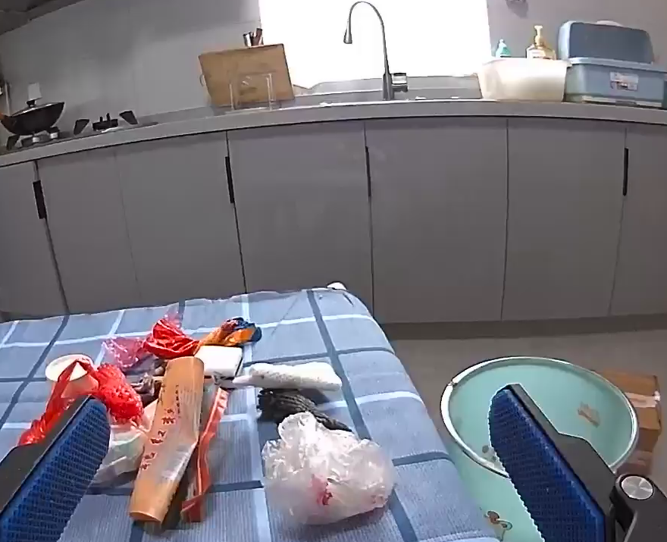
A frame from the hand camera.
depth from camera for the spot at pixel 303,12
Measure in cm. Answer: Depth: 173.0 cm.
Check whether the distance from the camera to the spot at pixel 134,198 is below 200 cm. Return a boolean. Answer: true
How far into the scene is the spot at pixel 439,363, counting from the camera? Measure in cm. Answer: The depth is 143.1 cm.
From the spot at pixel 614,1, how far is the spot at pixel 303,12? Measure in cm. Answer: Close to 136.7 cm.
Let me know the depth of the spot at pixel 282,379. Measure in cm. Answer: It's roughly 45.8 cm from the lens.
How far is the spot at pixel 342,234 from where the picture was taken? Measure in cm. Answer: Depth: 145.6 cm.
